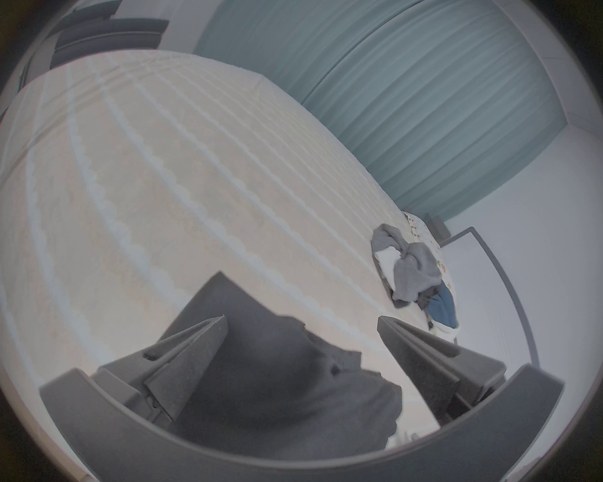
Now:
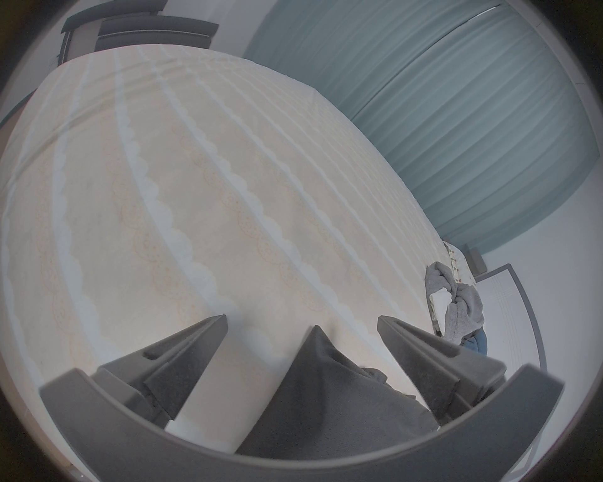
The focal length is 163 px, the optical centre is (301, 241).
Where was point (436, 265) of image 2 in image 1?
[383, 226]
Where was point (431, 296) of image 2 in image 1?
[376, 254]
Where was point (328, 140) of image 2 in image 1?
[262, 121]
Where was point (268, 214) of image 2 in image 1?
[181, 183]
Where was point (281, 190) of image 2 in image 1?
[196, 164]
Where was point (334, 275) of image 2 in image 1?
[244, 229]
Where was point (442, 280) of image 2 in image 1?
[390, 240]
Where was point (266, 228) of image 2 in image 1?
[177, 194]
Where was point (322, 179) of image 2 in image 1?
[243, 153]
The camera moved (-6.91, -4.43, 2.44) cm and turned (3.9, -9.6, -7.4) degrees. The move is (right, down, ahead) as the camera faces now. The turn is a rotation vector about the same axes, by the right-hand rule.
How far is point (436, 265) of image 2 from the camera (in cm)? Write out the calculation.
Match in image 1: (383, 226)
Lens distortion: too large to triangulate
Estimated depth ~ 37.7 cm
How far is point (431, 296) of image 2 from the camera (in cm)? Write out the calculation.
Match in image 1: (376, 254)
Lens distortion: too large to triangulate
Estimated depth ~ 29.5 cm
